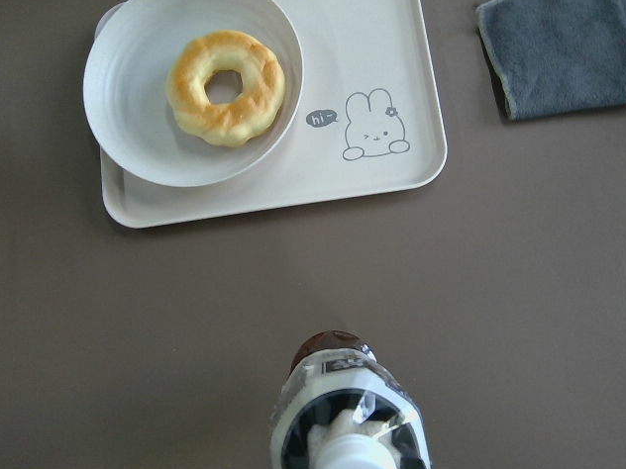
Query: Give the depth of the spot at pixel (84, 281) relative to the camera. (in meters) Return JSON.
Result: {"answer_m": 0.414}
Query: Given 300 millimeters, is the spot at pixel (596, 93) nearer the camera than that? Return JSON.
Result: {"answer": false}
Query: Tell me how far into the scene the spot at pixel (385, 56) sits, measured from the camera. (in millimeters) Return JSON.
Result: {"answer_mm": 422}
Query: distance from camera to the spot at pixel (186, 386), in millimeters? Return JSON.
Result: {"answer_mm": 393}
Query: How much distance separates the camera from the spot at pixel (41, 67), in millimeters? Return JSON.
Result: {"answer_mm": 451}
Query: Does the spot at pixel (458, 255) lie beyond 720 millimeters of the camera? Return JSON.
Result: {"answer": false}
